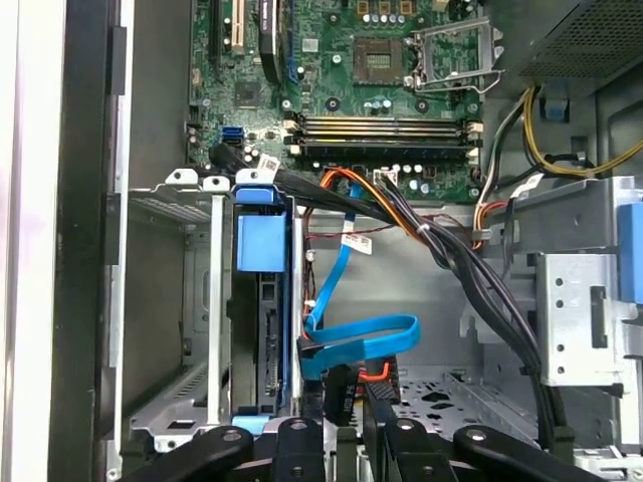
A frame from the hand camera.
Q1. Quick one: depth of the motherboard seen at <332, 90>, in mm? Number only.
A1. 333

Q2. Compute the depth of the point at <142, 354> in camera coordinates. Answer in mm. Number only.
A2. 238

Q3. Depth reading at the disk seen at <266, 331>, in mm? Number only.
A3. 189

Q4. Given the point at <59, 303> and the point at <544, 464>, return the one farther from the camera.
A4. point at <59, 303>

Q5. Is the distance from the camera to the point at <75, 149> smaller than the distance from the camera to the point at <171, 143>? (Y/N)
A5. Y

